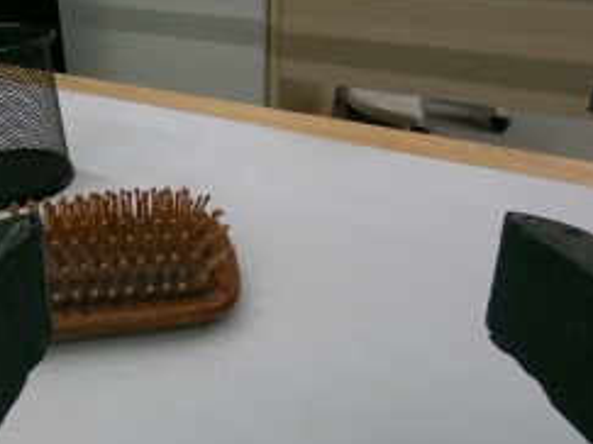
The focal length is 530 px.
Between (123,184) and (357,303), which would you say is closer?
(357,303)

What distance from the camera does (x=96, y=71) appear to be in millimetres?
1725

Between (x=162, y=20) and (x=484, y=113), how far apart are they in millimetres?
1258

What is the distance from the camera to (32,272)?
0.08 metres

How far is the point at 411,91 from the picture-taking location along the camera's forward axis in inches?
56.65

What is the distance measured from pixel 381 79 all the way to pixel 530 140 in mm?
829

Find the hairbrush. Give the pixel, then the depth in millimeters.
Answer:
(125, 267), 225 millimeters

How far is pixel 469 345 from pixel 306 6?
133.2cm

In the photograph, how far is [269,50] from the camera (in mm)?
1488

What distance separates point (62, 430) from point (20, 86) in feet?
0.66

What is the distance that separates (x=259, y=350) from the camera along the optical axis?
22.7 centimetres

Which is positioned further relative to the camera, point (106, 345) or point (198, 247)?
point (198, 247)

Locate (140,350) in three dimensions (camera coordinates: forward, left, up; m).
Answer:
(0.221, 0.067, -0.055)

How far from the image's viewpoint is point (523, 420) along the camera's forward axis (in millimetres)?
206

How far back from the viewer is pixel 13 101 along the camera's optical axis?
28.8 centimetres

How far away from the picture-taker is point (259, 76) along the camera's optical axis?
1.53m

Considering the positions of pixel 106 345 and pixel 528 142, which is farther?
pixel 528 142

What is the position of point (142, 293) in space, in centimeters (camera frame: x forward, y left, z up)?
(23.0, 6.8, -3.2)
